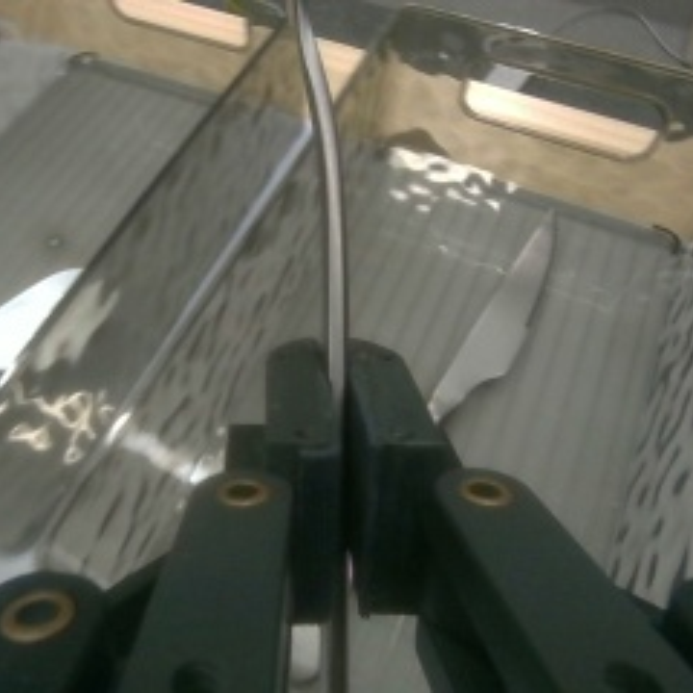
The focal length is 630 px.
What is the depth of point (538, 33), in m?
0.254
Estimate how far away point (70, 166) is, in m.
0.325
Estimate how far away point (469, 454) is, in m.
0.243
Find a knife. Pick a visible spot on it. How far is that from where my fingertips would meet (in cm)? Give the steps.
Where the fingertips would meet: at (323, 383), depth: about 11.2 cm
Knife: at (498, 336), depth: about 26.6 cm
Ahead = object depth - fingertip depth = 26.6 - 11.2 = 15.4 cm
Right of the fingertips: about 8.6 cm
Down from the fingertips: about -1.1 cm
Distance = sqrt(ahead^2 + right^2 + down^2) = sqrt(15.4^2 + 8.6^2 + (-1.1)^2) = 17.7 cm
